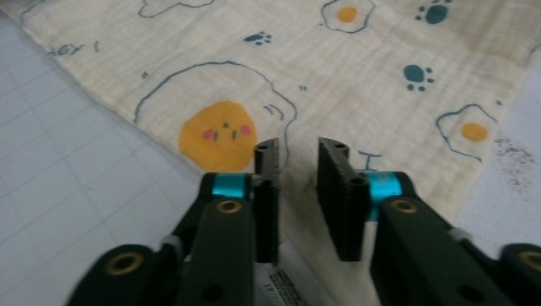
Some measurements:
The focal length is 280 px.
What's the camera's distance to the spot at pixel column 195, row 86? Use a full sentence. From where the picture was taken, the spot at pixel column 195, row 86 is about 139 mm away.
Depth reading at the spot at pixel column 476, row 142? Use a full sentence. The range from the camera to the spot at pixel column 476, row 142 is 119 mm.
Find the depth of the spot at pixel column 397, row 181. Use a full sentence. The z-distance from the camera to the spot at pixel column 397, row 181 is 76 mm.
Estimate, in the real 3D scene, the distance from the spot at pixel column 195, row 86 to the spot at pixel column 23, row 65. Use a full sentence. Taking depth into account, the spot at pixel column 195, row 86 and the spot at pixel column 23, row 65 are 100 mm apart.
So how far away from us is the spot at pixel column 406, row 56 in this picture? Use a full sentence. From where the picture was taken, the spot at pixel column 406, row 56 is about 145 mm away.
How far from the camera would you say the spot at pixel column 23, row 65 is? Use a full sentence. The spot at pixel column 23, row 65 is at a depth of 152 mm.
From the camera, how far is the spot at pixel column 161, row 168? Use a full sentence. From the look of it, the spot at pixel column 161, row 168 is 117 mm from the camera.
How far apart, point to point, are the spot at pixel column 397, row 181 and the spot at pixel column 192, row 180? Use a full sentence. A string stretched from the spot at pixel column 397, row 181 to the spot at pixel column 192, row 180 would measure 77 mm.
